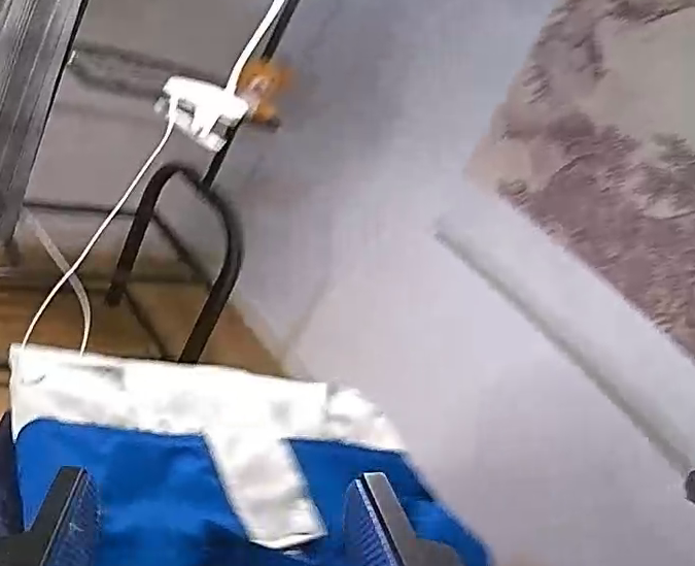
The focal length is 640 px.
Prompt: Seen from the camera, which is farther off, the spot at pixel (x=598, y=162) or the spot at pixel (x=445, y=61)?
Response: spot at pixel (x=445, y=61)

Prompt: Is the spot at pixel (x=309, y=394) farther from the camera than the spot at pixel (x=280, y=361), or is it the other way around?
Response: spot at pixel (x=280, y=361)

Prompt: The spot at pixel (x=598, y=162) is how far from the spot at pixel (x=445, y=61)? (in millimetres)
Response: 399

